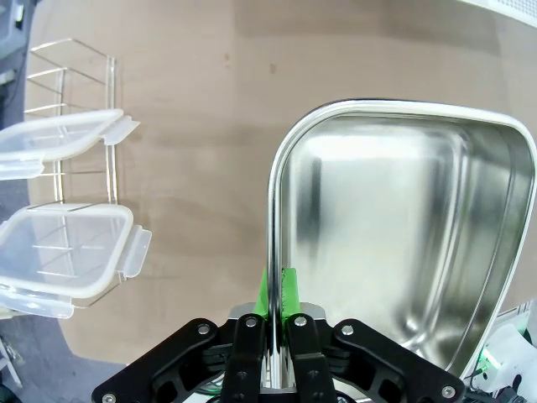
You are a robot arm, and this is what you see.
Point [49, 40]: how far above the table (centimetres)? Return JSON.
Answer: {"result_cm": 0}
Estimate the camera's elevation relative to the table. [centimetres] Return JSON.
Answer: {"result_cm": 37}
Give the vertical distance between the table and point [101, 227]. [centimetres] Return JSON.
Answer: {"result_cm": 6}
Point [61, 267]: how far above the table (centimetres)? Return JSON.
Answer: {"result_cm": 12}
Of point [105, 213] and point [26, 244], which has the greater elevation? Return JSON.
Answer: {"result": "point [26, 244]"}
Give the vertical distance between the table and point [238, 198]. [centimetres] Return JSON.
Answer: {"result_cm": 0}
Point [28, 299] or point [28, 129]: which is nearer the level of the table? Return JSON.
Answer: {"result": "point [28, 129]"}
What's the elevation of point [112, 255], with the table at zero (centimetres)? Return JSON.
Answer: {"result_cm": 11}
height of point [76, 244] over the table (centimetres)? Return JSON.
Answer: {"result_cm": 8}
